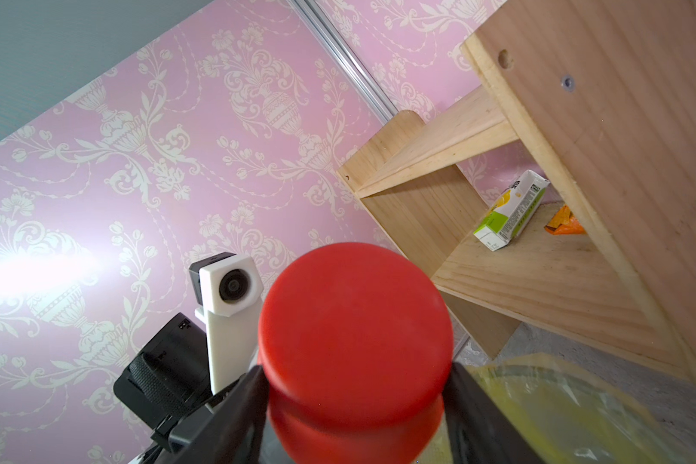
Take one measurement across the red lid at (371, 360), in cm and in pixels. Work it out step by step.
True size ≈ 5.3 cm
Edge pixels: (259, 360), (452, 360)
Apparent size = 452 - 259 = 193 px
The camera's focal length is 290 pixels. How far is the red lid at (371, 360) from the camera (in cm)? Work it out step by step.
Distance = focal length * true size / apparent size = 290 * 5.3 / 193 = 8.0 cm
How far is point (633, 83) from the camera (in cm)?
18.7
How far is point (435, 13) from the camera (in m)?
0.49
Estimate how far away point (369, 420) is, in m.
0.07
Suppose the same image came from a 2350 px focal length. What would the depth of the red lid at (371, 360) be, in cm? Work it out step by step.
Distance = focal length * true size / apparent size = 2350 * 5.3 / 193 = 64.5 cm
